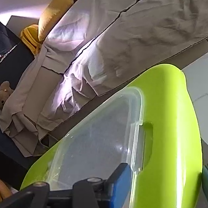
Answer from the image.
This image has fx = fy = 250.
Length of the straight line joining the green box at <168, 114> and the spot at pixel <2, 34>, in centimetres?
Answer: 229.2 cm
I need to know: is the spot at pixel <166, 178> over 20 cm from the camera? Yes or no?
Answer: No
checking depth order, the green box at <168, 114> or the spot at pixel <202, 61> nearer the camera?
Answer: The green box at <168, 114>
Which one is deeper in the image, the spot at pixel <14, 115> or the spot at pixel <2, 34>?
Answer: The spot at pixel <2, 34>
